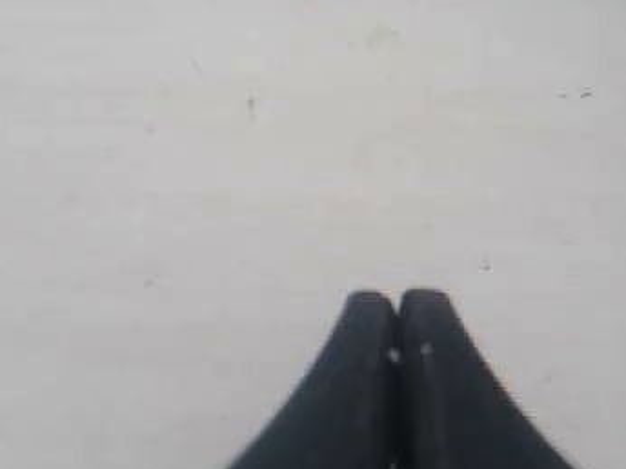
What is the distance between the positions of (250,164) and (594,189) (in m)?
0.182

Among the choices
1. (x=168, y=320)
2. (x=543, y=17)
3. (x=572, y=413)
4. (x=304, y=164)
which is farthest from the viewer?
(x=543, y=17)

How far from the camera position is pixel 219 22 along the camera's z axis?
60.6 centimetres

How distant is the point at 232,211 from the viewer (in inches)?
17.79

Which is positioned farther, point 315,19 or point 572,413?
point 315,19

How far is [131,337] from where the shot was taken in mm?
393

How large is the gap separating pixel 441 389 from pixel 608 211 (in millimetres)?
377

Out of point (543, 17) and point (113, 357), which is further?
point (543, 17)

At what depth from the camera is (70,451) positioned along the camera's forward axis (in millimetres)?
352

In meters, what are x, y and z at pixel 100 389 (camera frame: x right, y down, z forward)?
(-0.081, 0.059, 0.372)

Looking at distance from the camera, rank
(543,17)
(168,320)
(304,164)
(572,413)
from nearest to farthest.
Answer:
(572,413)
(168,320)
(304,164)
(543,17)

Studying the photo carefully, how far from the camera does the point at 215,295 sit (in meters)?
0.409

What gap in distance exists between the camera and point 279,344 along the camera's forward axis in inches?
15.17

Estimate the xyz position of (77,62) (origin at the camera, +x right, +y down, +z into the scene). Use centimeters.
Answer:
(-14.6, -10.7, 56.8)

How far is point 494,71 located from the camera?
548mm

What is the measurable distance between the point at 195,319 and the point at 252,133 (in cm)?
14.1

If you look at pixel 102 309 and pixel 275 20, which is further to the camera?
pixel 275 20

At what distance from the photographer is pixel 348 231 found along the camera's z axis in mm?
437

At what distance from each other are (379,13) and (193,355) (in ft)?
1.042

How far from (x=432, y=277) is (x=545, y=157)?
0.115 m

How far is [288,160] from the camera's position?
1.586 feet

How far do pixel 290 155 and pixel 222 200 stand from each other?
0.050 meters

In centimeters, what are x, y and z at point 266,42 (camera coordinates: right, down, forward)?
(-3.1, -12.5, 58.3)
